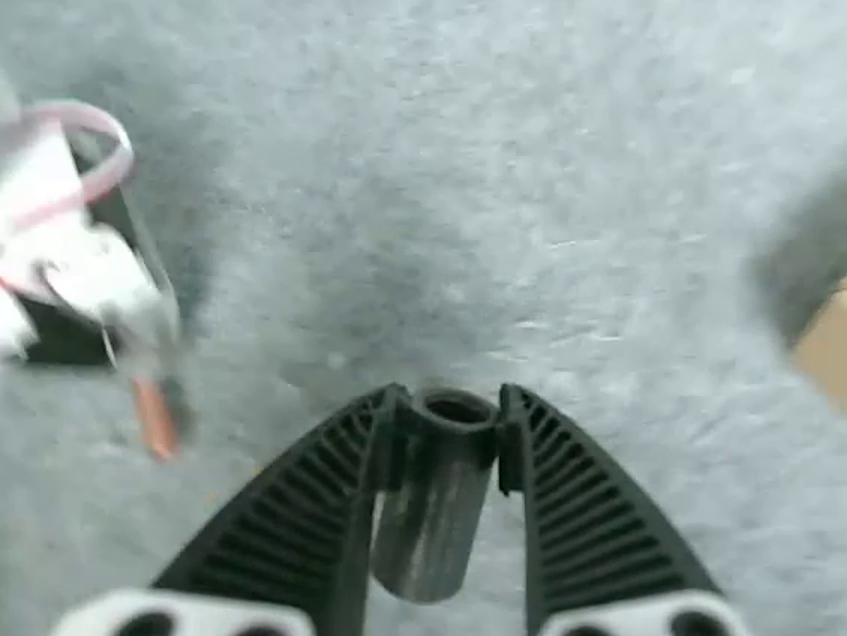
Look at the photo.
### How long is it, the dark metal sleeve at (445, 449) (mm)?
about 39 mm

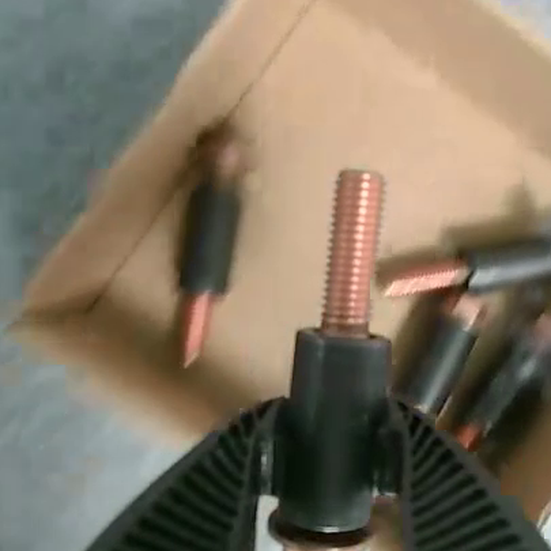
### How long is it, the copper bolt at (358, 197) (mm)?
about 33 mm

